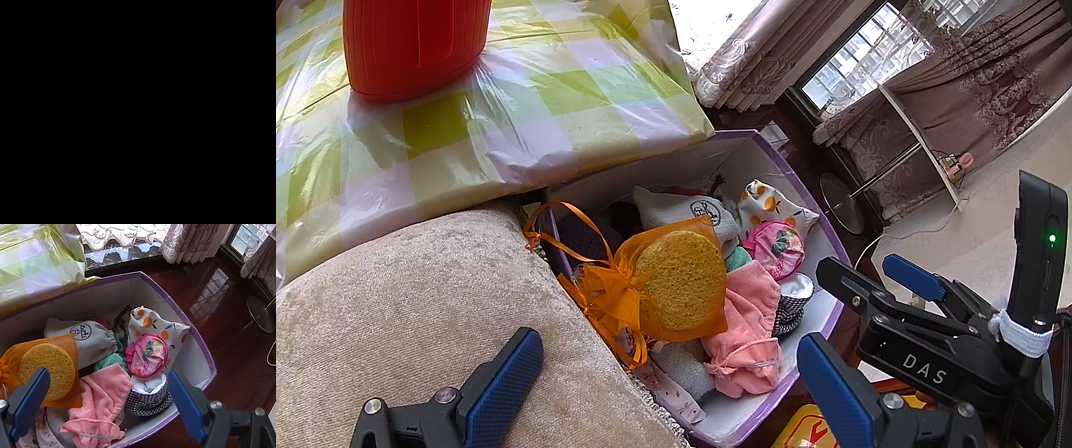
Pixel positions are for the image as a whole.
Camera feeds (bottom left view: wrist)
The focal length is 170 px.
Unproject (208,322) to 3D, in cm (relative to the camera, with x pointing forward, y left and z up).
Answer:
(113.5, -50.5, 8.6)

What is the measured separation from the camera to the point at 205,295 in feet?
4.184

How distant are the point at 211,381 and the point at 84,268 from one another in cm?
27.5

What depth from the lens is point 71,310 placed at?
307 millimetres

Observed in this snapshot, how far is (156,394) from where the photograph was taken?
0.232m

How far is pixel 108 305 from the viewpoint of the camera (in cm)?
36.1

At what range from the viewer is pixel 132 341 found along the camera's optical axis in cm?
31.4

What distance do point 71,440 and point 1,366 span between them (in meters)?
0.146

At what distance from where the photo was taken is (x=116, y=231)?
3.208 feet

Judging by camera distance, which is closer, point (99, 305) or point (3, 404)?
point (3, 404)

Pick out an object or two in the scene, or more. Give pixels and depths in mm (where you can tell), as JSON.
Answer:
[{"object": "pink towel", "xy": [103, 400], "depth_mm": 222}, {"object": "white orange-print pouch", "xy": [159, 324], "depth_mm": 298}, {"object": "yellow sponge", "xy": [48, 364]}, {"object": "checked cloth", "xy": [148, 397], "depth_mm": 228}, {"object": "round pink pouch", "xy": [147, 356], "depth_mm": 270}, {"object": "grey drawstring pouch", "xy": [90, 337], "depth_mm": 250}]

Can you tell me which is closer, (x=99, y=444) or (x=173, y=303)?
(x=99, y=444)

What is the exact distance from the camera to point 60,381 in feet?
0.670

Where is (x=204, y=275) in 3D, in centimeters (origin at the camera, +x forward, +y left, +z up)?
(142.2, -63.9, 54.1)

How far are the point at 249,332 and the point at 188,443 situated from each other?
98.1 centimetres

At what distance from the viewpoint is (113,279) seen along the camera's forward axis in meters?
0.303

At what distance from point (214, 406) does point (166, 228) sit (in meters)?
1.368

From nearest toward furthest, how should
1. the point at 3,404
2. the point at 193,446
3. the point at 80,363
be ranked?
the point at 3,404 → the point at 80,363 → the point at 193,446
